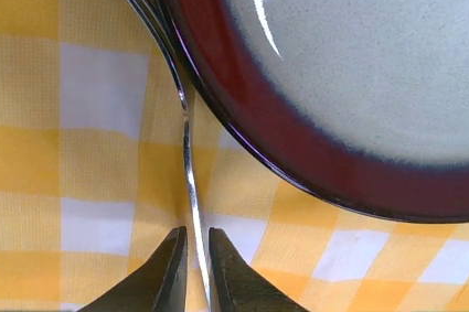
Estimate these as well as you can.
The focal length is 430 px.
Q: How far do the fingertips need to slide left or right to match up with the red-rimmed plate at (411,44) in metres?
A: right by 0.060 m
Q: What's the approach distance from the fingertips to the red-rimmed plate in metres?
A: 0.024 m
